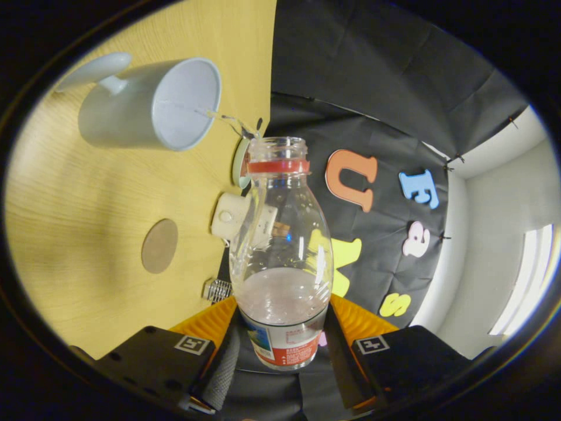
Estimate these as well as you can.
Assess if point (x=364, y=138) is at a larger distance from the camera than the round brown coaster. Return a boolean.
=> True
